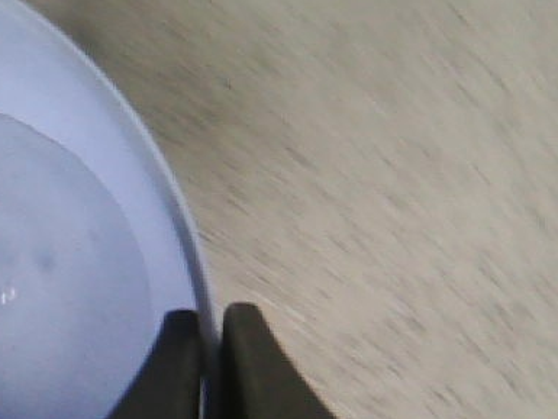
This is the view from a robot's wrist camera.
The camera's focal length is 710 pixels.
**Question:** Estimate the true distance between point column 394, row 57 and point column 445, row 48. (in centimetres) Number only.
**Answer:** 2.0

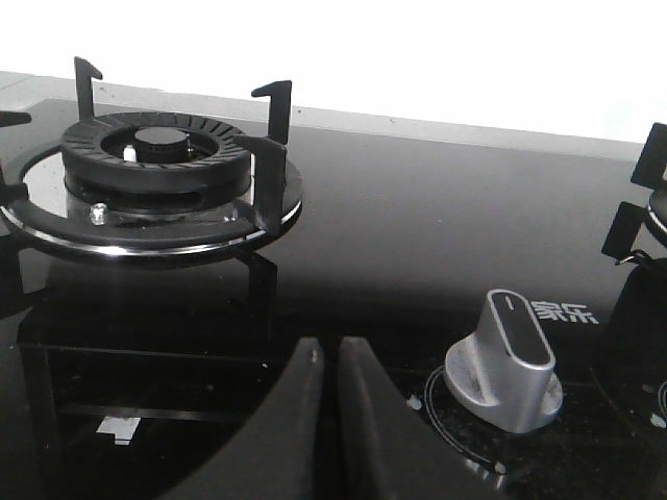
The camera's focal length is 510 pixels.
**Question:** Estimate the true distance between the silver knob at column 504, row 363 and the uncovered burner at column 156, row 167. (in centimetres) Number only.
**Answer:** 20.2

